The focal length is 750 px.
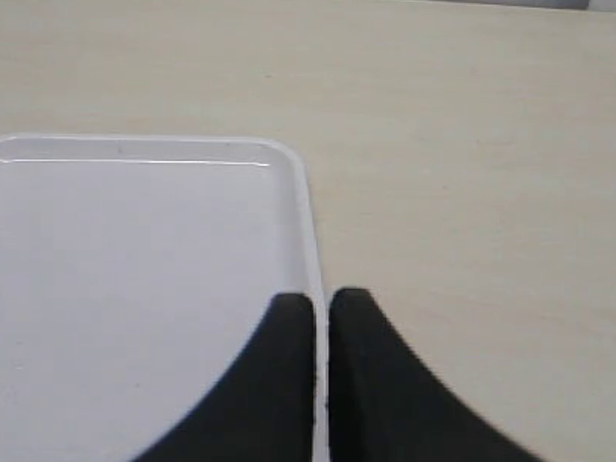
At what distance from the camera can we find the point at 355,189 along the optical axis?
0.461 m

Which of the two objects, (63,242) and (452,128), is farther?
(452,128)

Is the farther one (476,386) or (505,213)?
(505,213)

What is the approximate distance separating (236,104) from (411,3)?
246mm

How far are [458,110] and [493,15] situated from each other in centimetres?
18.1

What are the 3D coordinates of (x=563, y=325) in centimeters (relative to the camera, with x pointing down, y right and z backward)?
(4.8, 13.0, -39.3)

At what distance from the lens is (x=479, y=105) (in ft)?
1.811

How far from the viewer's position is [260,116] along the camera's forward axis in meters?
0.515

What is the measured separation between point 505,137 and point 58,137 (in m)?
0.298

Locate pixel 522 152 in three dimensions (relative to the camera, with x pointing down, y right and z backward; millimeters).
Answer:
(-53, 145, -510)

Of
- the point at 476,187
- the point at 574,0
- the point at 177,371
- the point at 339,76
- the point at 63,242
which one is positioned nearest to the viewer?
the point at 177,371

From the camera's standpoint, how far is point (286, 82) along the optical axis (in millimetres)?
552

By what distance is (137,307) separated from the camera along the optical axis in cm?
37.8

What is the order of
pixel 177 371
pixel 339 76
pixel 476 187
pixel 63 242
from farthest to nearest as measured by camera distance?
1. pixel 339 76
2. pixel 476 187
3. pixel 63 242
4. pixel 177 371

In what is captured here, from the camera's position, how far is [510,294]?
0.406m

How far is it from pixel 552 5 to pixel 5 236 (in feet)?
1.770

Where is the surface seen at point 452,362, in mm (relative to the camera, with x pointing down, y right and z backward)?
(62, 69, -367)

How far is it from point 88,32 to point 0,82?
9.5 cm

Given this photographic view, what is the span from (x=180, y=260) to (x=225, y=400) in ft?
1.073

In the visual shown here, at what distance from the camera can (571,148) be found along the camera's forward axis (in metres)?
0.518

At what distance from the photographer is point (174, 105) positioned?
0.516 metres

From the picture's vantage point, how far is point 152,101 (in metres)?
0.518

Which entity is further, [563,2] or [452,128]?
[563,2]
